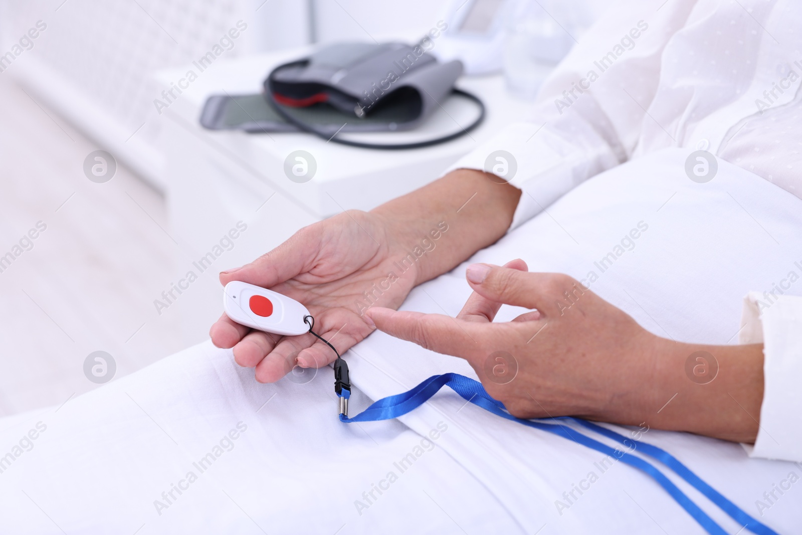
[request] How far from the camera would you say the blood pressure cuff at column 367, row 84 is? A rough figure will do.
[reply] 910 mm
[request] How far from the camera would you say the white call button device at column 264, row 310 is? A rough figure will do.
[reply] 587 mm
[request] How far from the camera would you say pixel column 7, row 315 is? A rough figure will do.
[reply] 1268 mm
[request] How far from the camera would you say pixel column 301, row 423 is? A rough figure will do.
[reply] 565 mm
[request] How far from the camera would you say pixel column 310, row 281 is? A rough figure will do.
[reply] 642 mm
[request] How far from the camera would you say pixel column 756, row 213 is? A rough figure will do.
[reply] 598 mm
[request] Kindly provide the distance between the blood pressure cuff at column 367, row 84 and the white call button device at column 264, row 310. A rough figure will do.
[reply] 380 mm
